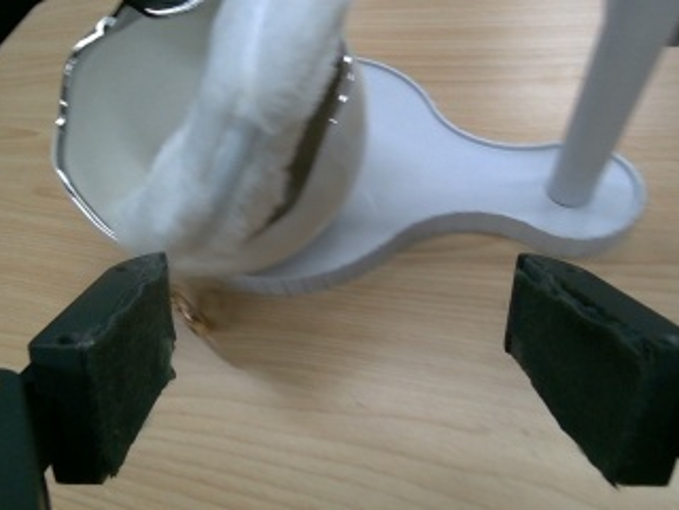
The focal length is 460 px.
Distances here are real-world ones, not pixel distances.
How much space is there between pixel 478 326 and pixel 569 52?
0.189 metres

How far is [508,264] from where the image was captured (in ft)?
0.730

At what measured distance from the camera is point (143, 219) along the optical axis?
13.7cm

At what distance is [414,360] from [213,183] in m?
0.121

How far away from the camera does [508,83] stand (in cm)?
28.3

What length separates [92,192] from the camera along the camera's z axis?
0.600 feet

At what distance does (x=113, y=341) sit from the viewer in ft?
0.222

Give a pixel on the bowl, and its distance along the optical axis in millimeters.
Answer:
(117,128), 205 millimeters

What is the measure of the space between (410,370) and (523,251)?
7.9cm

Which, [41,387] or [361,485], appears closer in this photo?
[41,387]

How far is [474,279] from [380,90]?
5.14 inches

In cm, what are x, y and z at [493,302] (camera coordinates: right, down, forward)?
(6.9, 2.2, 21.4)

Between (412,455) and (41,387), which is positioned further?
(412,455)

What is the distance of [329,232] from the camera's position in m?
0.231

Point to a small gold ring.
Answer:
[194, 315]

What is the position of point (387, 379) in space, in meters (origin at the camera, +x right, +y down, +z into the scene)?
(0.020, 0.054, 0.203)

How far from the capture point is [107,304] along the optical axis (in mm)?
72

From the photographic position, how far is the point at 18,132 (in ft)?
1.139

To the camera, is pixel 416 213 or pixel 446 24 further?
pixel 446 24
